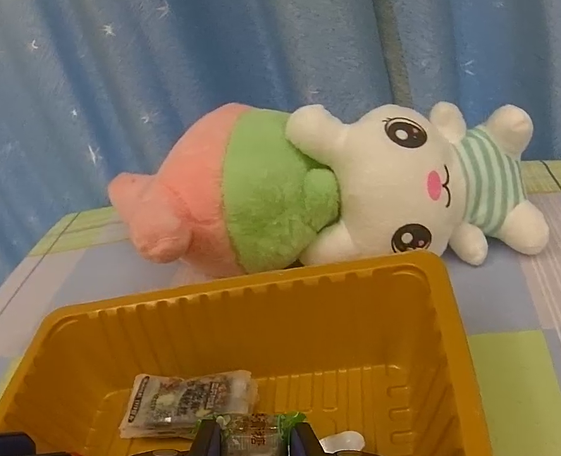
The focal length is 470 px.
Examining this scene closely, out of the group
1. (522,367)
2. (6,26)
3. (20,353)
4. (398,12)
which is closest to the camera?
(522,367)

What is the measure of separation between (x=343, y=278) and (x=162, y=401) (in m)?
0.14

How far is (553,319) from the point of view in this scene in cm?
27.8

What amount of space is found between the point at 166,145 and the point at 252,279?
1.247 ft

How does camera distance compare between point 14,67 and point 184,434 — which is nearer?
point 184,434

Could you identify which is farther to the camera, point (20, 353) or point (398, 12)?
point (398, 12)

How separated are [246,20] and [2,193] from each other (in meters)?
0.49

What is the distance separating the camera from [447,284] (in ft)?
0.78

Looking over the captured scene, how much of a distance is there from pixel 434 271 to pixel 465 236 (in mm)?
103

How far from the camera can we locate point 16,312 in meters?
0.46

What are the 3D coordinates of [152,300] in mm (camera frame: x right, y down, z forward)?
(-82, 45, 295)

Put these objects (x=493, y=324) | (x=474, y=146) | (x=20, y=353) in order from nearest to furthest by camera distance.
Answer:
(x=493, y=324) → (x=474, y=146) → (x=20, y=353)

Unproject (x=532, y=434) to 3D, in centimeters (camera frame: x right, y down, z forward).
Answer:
(14.2, 10.6, 21.7)

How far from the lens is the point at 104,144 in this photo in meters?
0.61

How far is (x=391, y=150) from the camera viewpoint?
1.020ft

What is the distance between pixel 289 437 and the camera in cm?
12.1

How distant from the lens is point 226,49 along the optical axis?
589 millimetres

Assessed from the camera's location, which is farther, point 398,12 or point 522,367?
point 398,12

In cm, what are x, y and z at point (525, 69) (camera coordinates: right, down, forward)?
(28.4, -19.8, 48.4)

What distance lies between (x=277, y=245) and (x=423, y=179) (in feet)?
0.36

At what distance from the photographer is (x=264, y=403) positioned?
0.28 meters

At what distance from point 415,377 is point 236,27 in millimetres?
491

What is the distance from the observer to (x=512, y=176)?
1.097 feet
